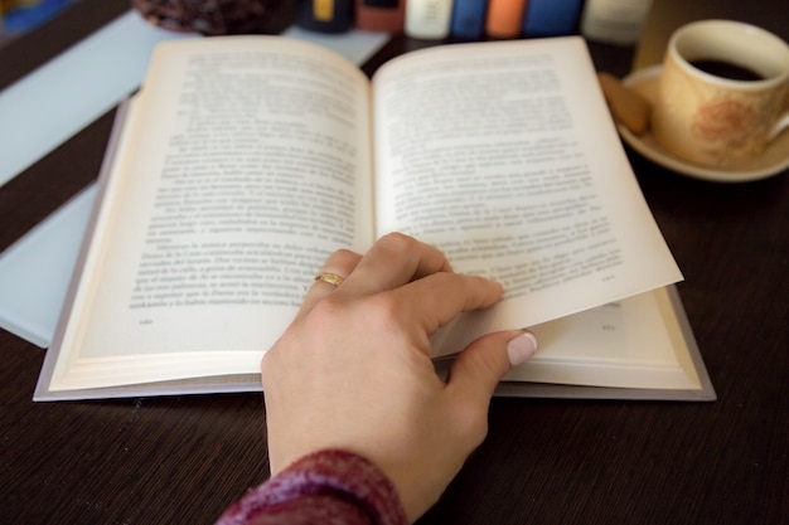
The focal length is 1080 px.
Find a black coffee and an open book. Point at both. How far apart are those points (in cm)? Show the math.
Black coffee: pixel (726, 71), depth ≈ 64.4 cm
Open book: pixel (352, 183), depth ≈ 59.7 cm
Difference in the image plane ≈ 23.2 cm
Depth difference = 64.4 - 59.7 = 4.7 cm
Straight-line distance = √(difference in the image plane² + depth difference²) = √(23.2² + 4.7²) = 23.7 cm
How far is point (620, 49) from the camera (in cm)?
75.9
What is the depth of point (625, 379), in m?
0.526
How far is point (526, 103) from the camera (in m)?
0.633
